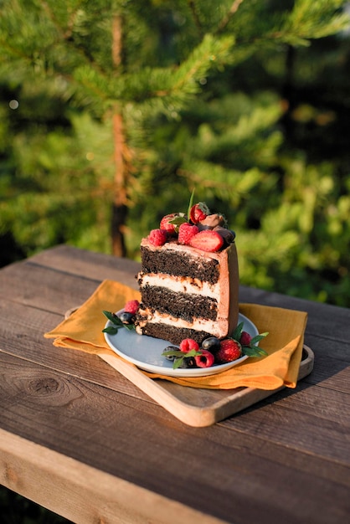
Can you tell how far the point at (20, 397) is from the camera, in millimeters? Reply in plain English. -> The point at (20, 397) is at a depth of 961 mm.
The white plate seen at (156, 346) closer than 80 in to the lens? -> Yes.
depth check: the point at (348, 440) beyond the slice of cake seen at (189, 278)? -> No.
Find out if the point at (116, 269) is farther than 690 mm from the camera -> Yes.
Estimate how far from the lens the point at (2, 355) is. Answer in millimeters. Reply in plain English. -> The depth of the point at (2, 355) is 1053 mm.
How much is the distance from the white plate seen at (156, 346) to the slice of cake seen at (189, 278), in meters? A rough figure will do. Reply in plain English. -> The 3D distance between the white plate seen at (156, 346) and the slice of cake seen at (189, 278) comes to 0.10 m.
